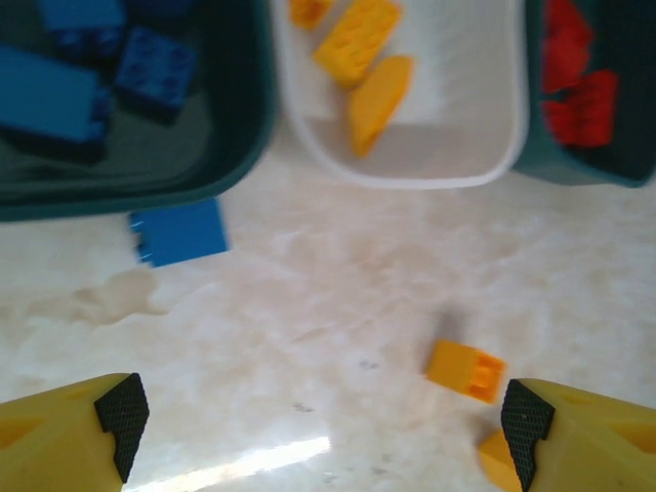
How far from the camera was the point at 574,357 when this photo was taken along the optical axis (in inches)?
14.88

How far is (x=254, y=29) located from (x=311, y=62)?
3.28 inches

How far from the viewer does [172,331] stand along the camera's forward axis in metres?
0.223

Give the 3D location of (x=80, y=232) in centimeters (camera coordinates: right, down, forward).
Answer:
(-12.3, -0.9, 20.5)

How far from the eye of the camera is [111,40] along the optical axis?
18.7cm

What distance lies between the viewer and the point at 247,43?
0.188 metres

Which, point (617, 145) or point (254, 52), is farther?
point (617, 145)

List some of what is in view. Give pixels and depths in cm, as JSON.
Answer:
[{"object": "orange lego", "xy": [464, 369], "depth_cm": 26.8}]

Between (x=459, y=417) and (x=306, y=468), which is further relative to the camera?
(x=459, y=417)

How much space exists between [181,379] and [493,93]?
0.266 m

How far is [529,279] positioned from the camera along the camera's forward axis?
1.154 feet

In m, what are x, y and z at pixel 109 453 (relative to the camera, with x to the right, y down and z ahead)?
(-0.043, 0.041, 0.080)

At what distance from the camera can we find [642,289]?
1.412 feet

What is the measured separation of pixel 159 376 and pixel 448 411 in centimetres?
21.4

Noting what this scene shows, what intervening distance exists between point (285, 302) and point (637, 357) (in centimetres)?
40.6

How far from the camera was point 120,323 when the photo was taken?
0.212 metres

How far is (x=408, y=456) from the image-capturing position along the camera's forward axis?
0.959ft

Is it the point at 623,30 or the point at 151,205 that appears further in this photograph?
the point at 623,30
